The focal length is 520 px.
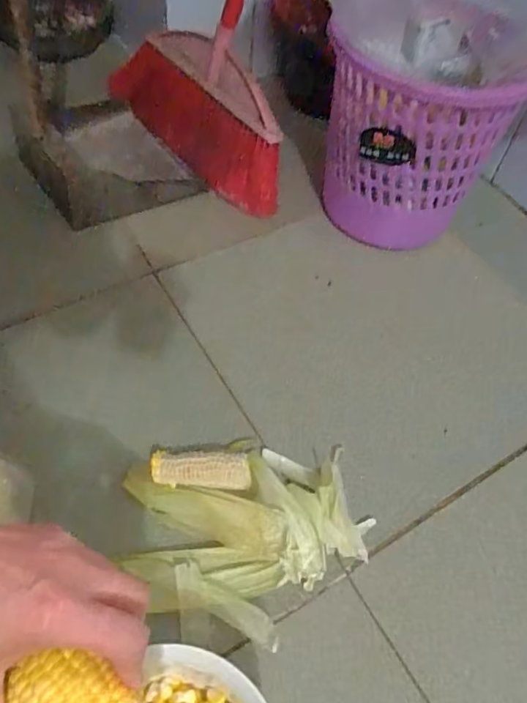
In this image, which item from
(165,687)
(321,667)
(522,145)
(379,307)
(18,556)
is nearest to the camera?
(18,556)

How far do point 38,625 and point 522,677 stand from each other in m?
0.398

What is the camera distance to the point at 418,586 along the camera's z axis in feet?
1.521

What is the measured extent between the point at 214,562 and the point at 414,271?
1.373 ft

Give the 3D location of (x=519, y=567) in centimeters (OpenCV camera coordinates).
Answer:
(23.6, 19.9, 48.1)

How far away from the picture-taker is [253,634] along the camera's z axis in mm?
418

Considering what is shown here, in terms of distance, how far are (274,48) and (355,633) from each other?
0.828 metres

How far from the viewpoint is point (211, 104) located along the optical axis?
722 millimetres

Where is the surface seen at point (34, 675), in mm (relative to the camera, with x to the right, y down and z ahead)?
(-110, 156, 252)

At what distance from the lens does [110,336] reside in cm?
58.9

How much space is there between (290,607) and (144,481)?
0.557ft

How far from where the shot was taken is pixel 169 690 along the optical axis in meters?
0.377

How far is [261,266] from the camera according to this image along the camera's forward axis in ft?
2.213

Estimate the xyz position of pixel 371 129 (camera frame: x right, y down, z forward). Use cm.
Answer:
(11.7, -24.1, 56.7)

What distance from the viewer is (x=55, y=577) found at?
0.802ft

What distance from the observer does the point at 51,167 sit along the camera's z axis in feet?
2.223

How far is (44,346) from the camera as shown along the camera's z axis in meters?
0.576

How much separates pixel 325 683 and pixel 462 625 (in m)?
0.129

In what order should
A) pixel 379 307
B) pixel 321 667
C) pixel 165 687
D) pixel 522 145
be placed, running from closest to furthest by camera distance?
pixel 165 687 → pixel 321 667 → pixel 379 307 → pixel 522 145

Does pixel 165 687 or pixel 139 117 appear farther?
pixel 139 117

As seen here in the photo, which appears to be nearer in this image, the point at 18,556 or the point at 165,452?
the point at 18,556

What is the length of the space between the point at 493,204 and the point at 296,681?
671 millimetres

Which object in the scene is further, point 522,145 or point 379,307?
point 522,145
